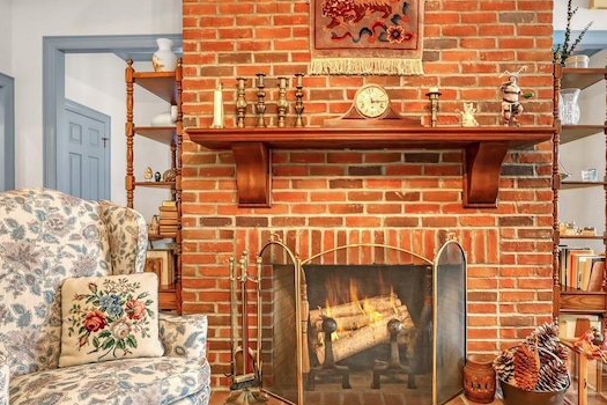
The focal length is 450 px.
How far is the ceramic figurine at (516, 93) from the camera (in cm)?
221.3
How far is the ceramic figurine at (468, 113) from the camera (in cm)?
222.9
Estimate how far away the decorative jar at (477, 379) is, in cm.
215.6
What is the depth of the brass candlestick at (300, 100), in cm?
229.1
